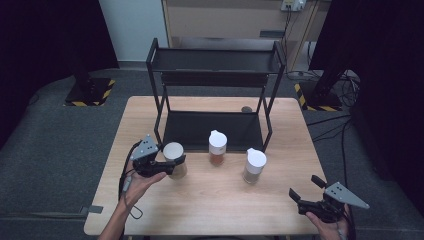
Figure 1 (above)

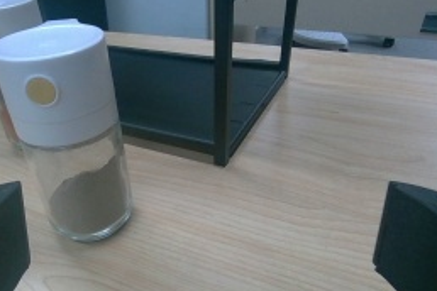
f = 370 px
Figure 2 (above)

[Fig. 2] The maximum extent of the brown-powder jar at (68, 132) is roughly 14.1 cm.
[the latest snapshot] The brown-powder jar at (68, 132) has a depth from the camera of 20.4 cm.
